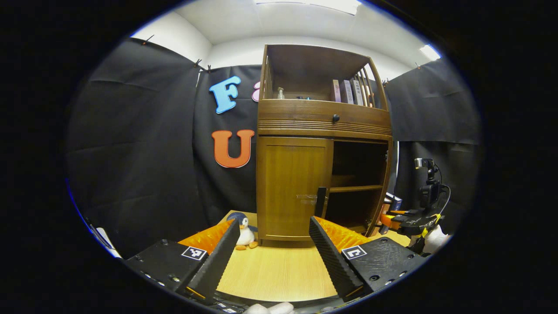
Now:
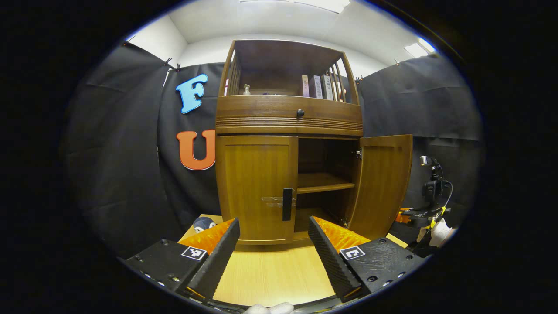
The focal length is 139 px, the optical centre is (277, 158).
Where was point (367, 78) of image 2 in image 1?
[393, 82]
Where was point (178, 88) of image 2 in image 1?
[211, 89]
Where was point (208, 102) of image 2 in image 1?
[242, 103]
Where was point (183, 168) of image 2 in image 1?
[217, 165]
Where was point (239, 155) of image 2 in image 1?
[279, 154]
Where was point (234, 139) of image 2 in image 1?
[275, 140]
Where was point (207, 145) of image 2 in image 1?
[242, 145]
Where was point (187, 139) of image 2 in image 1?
[222, 138]
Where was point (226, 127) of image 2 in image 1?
[268, 128]
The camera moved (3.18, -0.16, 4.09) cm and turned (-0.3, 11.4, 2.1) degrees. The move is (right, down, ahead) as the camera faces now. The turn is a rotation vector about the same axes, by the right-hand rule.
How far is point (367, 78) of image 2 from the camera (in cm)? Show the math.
Match in image 1: (393, 82)
Lens distortion: too large to triangulate
Estimated depth ≈ 89.2 cm
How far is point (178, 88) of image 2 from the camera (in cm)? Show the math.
Match in image 1: (211, 89)
Lens distortion: too large to triangulate
Estimated depth ≈ 70.7 cm
